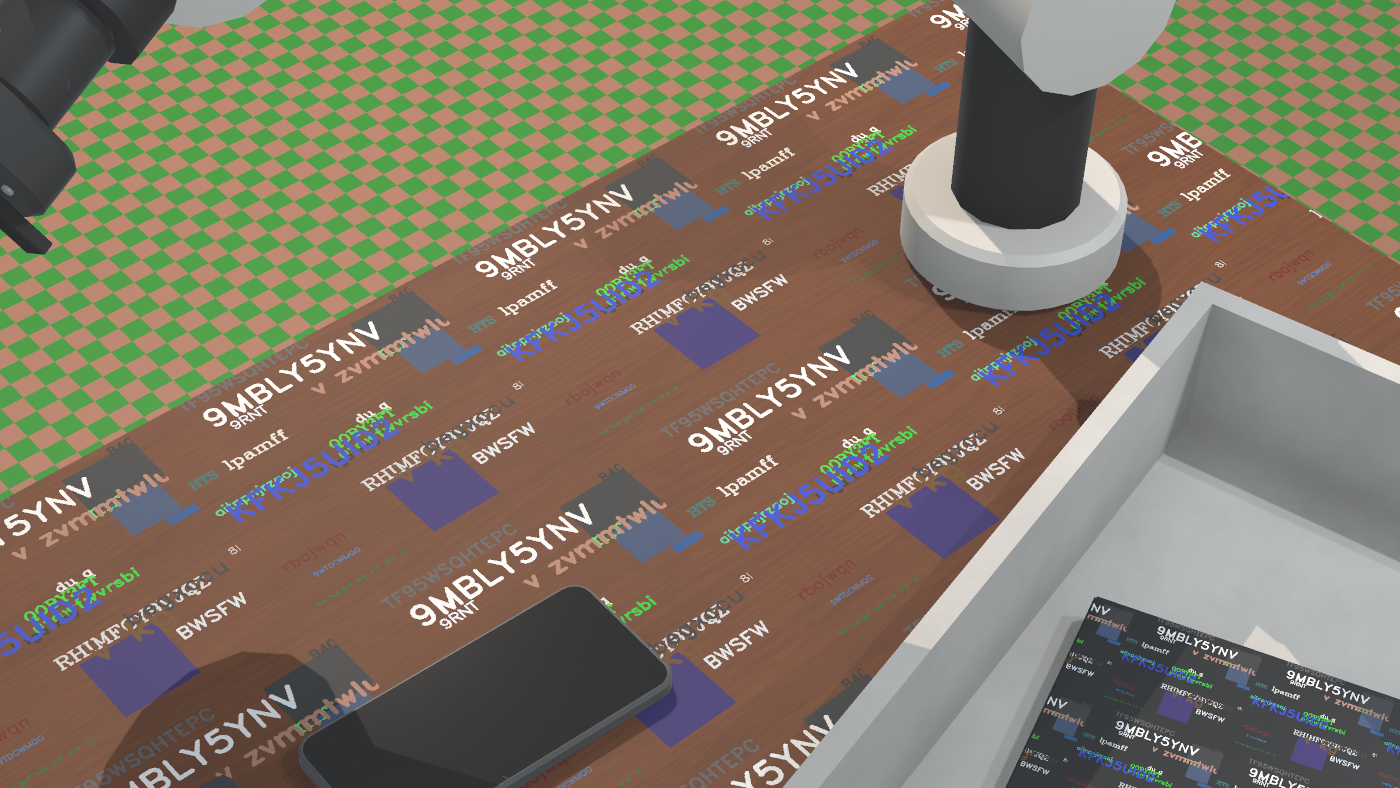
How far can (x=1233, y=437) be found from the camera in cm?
113.4

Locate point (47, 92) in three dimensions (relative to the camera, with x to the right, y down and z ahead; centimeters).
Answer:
(-24.7, -11.4, 95.6)

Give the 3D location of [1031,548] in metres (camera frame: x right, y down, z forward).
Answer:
(0.133, 0.062, 1.012)

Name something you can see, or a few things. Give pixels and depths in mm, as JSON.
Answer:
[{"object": "phone", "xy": [497, 704], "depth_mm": 1016}]

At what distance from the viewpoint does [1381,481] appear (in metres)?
1.098

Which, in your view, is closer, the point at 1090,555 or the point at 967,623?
the point at 967,623

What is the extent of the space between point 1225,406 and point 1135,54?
0.162 m

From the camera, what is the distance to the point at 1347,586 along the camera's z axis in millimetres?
1075

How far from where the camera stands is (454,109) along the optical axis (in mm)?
2295

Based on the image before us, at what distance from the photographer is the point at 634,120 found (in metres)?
2.287

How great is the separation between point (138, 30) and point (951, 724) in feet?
1.382

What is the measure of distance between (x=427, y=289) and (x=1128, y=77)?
127.5 centimetres

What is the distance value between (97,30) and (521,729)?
31.8 cm

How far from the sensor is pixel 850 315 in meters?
1.198

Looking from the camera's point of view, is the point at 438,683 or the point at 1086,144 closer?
the point at 438,683

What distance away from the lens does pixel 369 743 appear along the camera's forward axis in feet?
3.285

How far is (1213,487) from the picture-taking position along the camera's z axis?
1.116 metres

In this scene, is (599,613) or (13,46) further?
(599,613)
